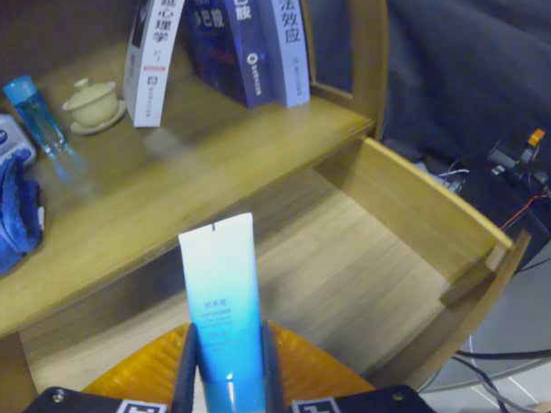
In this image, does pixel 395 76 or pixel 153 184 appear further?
pixel 395 76

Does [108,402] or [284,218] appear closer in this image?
[108,402]

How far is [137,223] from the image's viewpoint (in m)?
0.22

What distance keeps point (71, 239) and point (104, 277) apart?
6.3cm

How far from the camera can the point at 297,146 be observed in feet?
0.92

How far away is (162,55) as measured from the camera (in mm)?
271

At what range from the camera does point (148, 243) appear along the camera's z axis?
0.681 ft

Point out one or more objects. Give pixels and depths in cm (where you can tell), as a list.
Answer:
- small white-and-blue bottle (4, 136): 25.7 cm
- pulled-open wooden drawer (369, 268): 30.6 cm
- blue-and-white tube (221, 294): 14.1 cm
- saucer (102, 127): 33.1 cm
- clear blue bottle (38, 115)
- wooden countertop (153, 188): 25.2 cm

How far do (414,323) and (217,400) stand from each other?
227 mm

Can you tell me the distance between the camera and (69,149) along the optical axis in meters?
0.32

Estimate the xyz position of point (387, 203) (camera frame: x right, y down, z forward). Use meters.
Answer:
(0.131, -0.004, 0.328)

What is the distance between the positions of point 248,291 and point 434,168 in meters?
1.37

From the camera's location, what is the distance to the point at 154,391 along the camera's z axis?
0.239ft

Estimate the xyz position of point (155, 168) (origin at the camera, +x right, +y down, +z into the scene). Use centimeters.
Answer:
(-11.7, -4.4, 27.2)

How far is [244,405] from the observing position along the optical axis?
10.8 centimetres

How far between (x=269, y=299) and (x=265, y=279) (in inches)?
1.03

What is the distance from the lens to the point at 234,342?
0.417ft

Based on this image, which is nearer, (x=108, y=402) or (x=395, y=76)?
(x=108, y=402)
